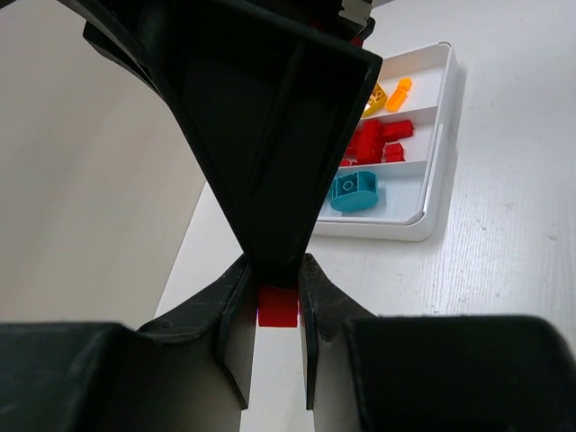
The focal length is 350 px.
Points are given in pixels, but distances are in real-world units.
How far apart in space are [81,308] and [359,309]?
566 millimetres

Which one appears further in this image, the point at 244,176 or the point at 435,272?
the point at 435,272

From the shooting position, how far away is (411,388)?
0.097ft

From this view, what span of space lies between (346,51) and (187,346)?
8.7 centimetres

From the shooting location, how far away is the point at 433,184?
0.392m

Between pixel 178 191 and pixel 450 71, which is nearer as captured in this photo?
pixel 450 71

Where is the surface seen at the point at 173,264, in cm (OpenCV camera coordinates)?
(-22.0, 8.1, 65.8)

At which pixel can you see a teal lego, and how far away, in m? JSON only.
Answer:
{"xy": [354, 192], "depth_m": 0.442}

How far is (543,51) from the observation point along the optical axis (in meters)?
0.423

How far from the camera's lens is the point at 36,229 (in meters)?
0.480

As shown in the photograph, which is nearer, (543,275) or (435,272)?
(543,275)

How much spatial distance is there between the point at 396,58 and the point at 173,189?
438 mm

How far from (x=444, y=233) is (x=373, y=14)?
1.527 ft

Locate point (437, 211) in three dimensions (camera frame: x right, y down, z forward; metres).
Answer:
(0.172, -0.011, 0.411)

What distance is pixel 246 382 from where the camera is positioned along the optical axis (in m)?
0.105

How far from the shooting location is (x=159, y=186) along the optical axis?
63.3 cm

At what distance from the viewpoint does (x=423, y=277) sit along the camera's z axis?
390mm

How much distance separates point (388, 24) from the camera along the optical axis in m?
0.608
